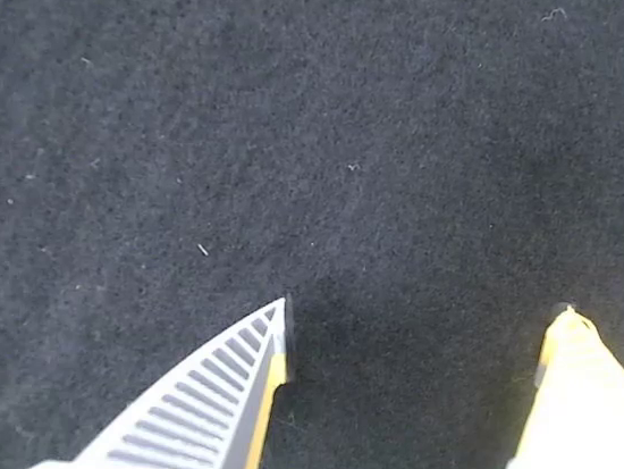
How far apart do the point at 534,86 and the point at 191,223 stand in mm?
106

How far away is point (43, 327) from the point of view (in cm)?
12.8

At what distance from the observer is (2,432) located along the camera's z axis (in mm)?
126

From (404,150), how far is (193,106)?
0.06 meters

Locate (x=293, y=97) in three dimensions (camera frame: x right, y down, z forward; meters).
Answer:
(-0.005, -0.037, 0.139)

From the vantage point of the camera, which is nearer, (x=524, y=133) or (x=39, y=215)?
(x=39, y=215)

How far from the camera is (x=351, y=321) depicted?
141 mm

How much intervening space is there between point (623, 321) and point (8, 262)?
0.17 meters

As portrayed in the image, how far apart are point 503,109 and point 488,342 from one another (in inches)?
2.64

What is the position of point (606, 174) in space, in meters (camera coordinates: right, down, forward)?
(0.088, -0.018, 0.154)

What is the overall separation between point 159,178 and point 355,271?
0.188 feet

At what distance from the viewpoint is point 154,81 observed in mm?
134

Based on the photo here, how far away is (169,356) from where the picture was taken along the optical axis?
5.23 inches

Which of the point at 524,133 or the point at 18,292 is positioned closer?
the point at 18,292

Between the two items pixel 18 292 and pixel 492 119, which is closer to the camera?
pixel 18 292

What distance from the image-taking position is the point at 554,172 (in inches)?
5.95

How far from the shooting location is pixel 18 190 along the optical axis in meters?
0.13

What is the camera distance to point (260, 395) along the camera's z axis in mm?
101

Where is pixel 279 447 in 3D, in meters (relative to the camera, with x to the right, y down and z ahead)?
(-0.009, 0.057, 0.137)

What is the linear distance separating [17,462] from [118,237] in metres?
0.06

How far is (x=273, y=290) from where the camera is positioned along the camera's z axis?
138mm
